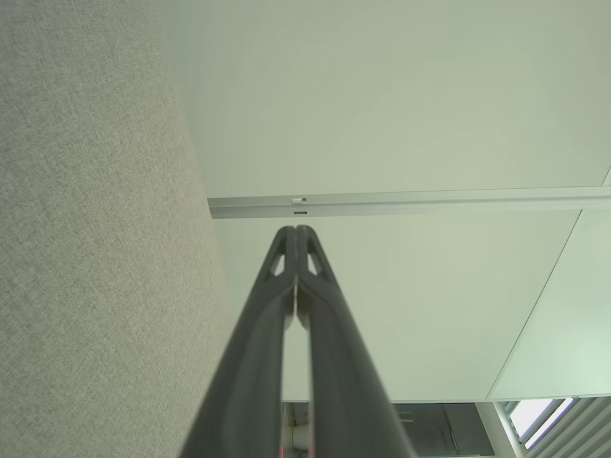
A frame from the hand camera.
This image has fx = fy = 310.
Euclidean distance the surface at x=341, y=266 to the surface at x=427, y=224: 256 mm.
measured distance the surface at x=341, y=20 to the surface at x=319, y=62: 80 mm.
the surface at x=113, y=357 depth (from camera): 213 mm.
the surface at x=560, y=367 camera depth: 1080 mm.
